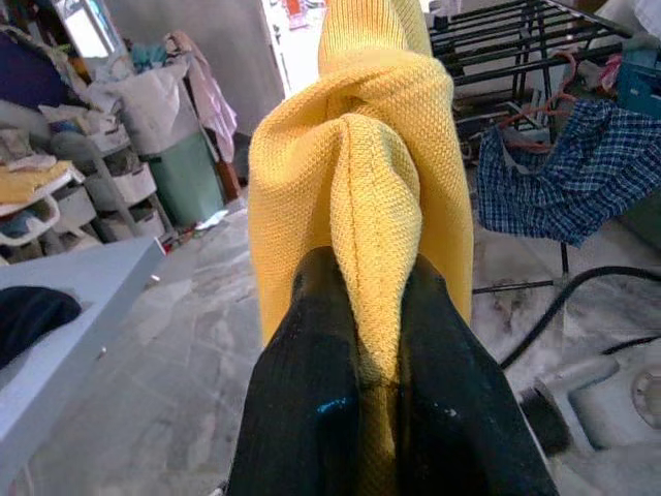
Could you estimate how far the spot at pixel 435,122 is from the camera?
Seen from the camera, the spot at pixel 435,122 lies at a depth of 8.8 centimetres.
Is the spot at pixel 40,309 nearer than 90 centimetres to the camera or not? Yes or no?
yes
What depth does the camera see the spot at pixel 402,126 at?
In camera coordinates, the spot at pixel 402,126 has a depth of 8.8 centimetres.
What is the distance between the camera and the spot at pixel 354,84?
The distance from the camera to the spot at pixel 354,84 comes out to 8.9 centimetres.
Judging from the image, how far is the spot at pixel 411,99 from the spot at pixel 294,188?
Going straight from the spot at pixel 411,99 to the spot at pixel 294,188 covers 3.1 centimetres.
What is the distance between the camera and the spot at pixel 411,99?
Measured from the camera, the spot at pixel 411,99 is 8.7 centimetres away.
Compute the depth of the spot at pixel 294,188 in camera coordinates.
Seen from the camera, the spot at pixel 294,188 lies at a depth of 9.0 centimetres.
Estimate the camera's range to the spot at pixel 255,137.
The spot at pixel 255,137 appears at a camera distance of 9.9 centimetres.
